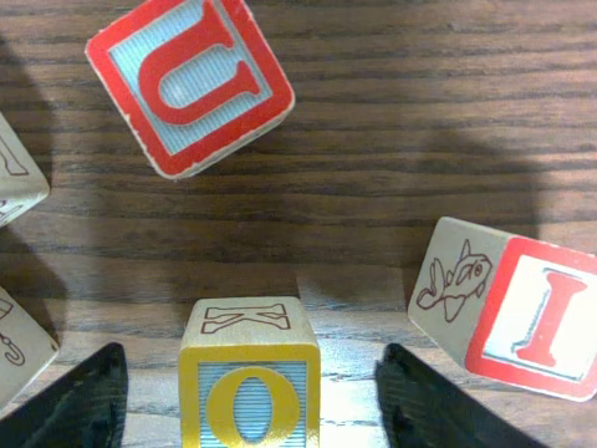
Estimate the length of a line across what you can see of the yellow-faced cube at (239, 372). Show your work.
Actual span ~ 2.9 cm
Endpoints: (179, 373), (318, 371)
Apparent span = sqrt((318 - 179)**2 + (373 - 371)**2) = 139 px
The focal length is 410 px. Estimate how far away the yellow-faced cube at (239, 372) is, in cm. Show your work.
Distance = focal length * actual span / apparent span = 410 * 2.9 / 139 = 8.6 cm
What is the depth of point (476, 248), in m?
0.089
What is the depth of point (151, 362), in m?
0.114
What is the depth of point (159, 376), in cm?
11.5
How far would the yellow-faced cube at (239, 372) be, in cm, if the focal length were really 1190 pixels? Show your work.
Distance = focal length * actual span / apparent span = 1190 * 2.9 / 139 = 24.8 cm
